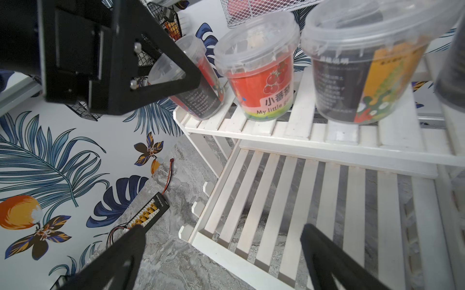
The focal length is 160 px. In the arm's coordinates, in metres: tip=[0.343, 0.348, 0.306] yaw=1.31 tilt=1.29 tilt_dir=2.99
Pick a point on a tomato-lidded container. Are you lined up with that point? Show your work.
Tomato-lidded container: pixel (254, 51)
Going straight down, the gripper lands at: (272, 279)
Offset right in the picture ≈ 0.042 m, ignoring height (the point only appears left of the landing spot because of the viewpoint)
Offset up in the picture ≈ 0.093 m
Picture right, in the arm's axes = (cos(yaw), sin(yaw)) = (cos(1.31), sin(1.31)) = (0.258, 0.966)
Picture up, in the arm's axes = (-sin(yaw), cos(yaw)) = (-0.966, 0.258)
Move = offset right · picture right + offset up · picture up = 0.042 · (0.258, 0.966) + 0.093 · (-0.966, 0.258) = (-0.079, 0.065) m
Goal = tip + move = (0.343, 0.348) + (-0.079, 0.065) = (0.264, 0.413) m
Distance to move = √((-0.079)² + 0.065²) = 0.102 m
Lined up (within 0.02 m)? 0.102 ≥ 0.02, so no
